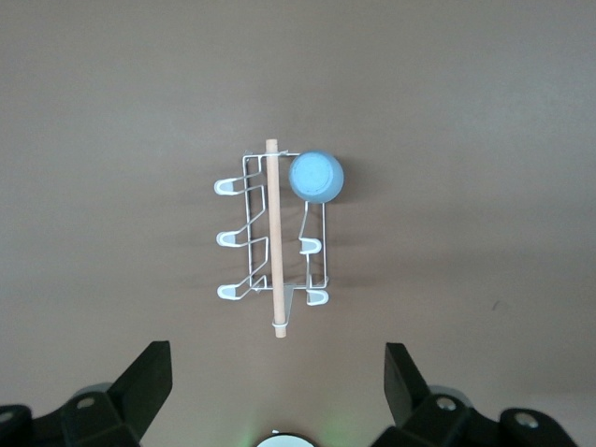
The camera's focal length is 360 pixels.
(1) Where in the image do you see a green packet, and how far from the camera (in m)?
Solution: Not in the image.
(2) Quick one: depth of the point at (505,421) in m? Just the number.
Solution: 0.096
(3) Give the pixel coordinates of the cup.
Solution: (315,176)
